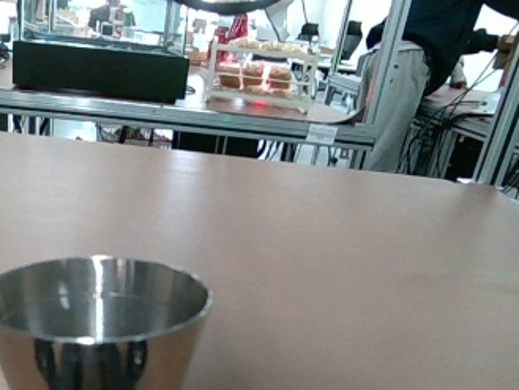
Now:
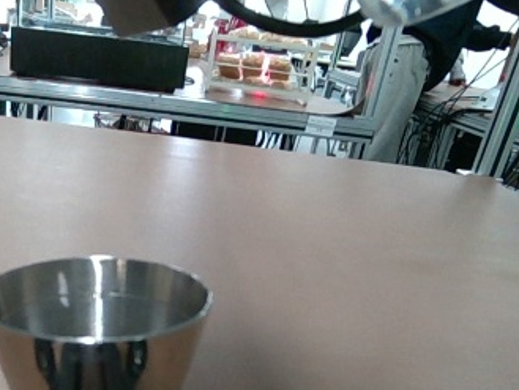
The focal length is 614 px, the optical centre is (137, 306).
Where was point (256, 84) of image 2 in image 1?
[256, 93]
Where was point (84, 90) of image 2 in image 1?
[85, 102]
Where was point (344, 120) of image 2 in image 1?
[345, 128]
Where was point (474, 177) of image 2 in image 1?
[474, 186]
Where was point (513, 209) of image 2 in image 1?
[514, 219]
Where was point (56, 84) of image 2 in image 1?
[57, 97]
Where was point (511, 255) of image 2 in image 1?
[511, 266]
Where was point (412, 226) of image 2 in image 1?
[412, 238]
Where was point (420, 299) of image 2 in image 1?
[420, 314]
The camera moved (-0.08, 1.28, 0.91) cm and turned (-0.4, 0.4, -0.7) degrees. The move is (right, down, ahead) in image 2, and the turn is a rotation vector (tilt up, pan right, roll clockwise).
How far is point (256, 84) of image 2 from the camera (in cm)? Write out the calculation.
Same point in image 1: (256, 93)
Lens distortion: small
Corrected for the turn = (256, 93) rotated by (0.4, -0.4, 0.7) degrees = (254, 90)
Disparity in y = 90 - 84 = 6 px, too small to triangulate
Depth ≈ 190.3 cm
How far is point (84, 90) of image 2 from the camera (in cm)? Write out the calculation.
Same point in image 1: (85, 102)
Lens distortion: small
Corrected for the turn = (85, 102) rotated by (0.4, -0.4, 0.7) degrees = (83, 96)
Disparity in y = 96 - 90 = 6 px, too small to triangulate
Depth ≈ 163.8 cm
